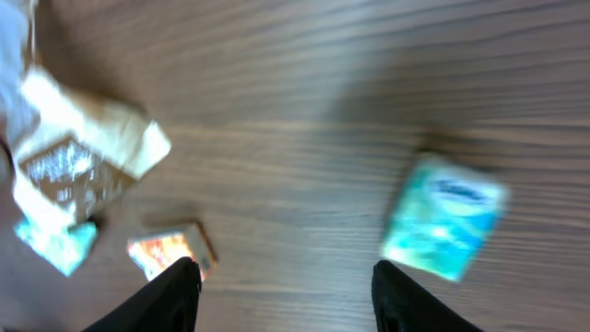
Q1. whats the distance to the packet seen at <452, 206> from the gripper fingers
Give it in inches.
A1. around 5.3 inches

